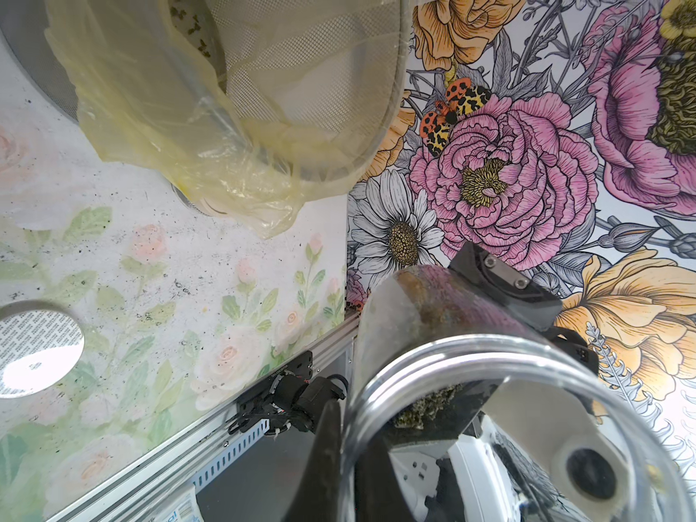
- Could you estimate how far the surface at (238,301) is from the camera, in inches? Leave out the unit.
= 19.8
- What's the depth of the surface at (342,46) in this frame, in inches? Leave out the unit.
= 11.8
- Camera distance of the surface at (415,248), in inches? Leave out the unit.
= 28.8
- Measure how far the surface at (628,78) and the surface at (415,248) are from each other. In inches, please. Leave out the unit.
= 18.4
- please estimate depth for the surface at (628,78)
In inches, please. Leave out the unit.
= 18.4
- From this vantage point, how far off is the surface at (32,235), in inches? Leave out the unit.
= 11.4
